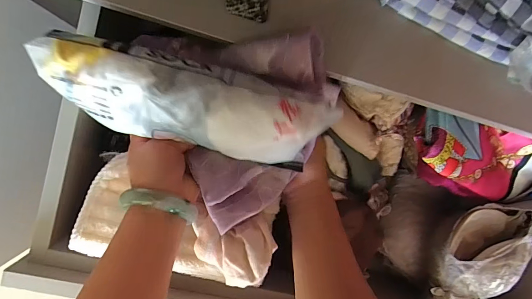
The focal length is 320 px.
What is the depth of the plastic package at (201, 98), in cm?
28.9
